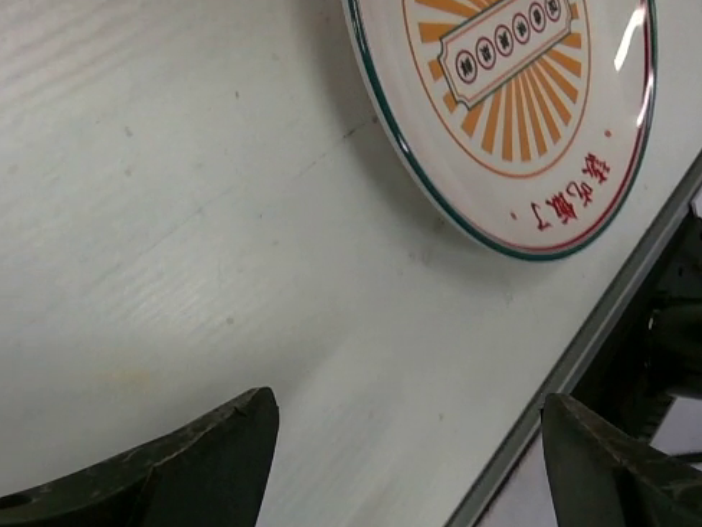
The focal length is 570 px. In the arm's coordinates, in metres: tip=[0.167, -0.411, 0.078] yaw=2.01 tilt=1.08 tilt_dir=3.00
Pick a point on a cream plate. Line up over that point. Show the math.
Cream plate: pixel (512, 97)
Where the gripper would land: (285, 383)
Error right in the image ≈ 0.112 m
Error up in the image ≈ 0.121 m
Image right, in the arm's axes = (cos(yaw), sin(yaw)) = (cos(2.01), sin(2.01)) = (-0.425, 0.905)
Image up, in the arm's axes = (-sin(yaw), cos(yaw)) = (-0.905, -0.425)
Move = error right * image right + error up * image up = 0.112 * (-0.425, 0.905) + 0.121 * (-0.905, -0.425) = (-0.157, 0.050) m
Target = tip + move = (0.167, -0.411) + (-0.157, 0.050) = (0.010, -0.361) m
Distance to move = sqrt((-0.157)^2 + 0.050^2) = 0.165 m
Lined up before the move (within 0.02 m)? 0.165 >= 0.02, so no
